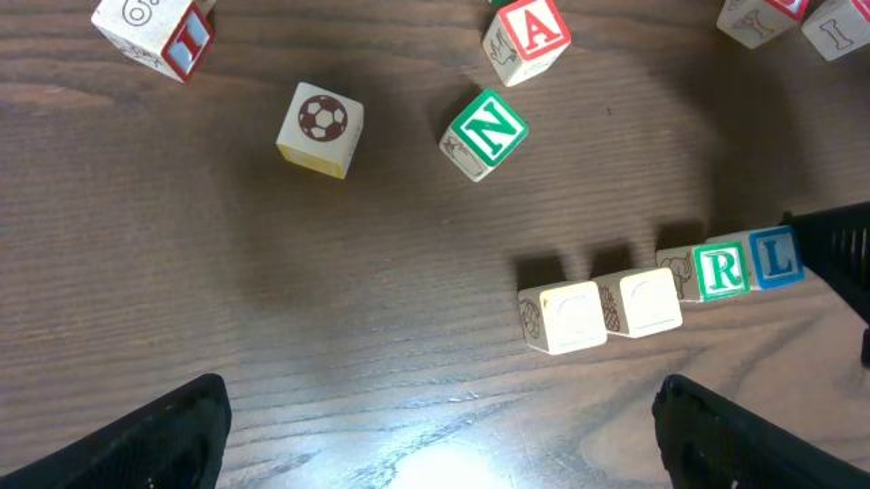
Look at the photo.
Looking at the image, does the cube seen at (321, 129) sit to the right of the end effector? No
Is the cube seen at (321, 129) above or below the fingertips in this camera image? In the camera image, the cube seen at (321, 129) is above the fingertips.
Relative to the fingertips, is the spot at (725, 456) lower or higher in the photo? In the photo, the spot at (725, 456) appears lower than the fingertips.
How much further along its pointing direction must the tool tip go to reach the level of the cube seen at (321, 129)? It's 4.9in.
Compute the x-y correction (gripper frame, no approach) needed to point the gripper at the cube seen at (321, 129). It's 2.0in to the left and 1.3in up in the gripper's frame.
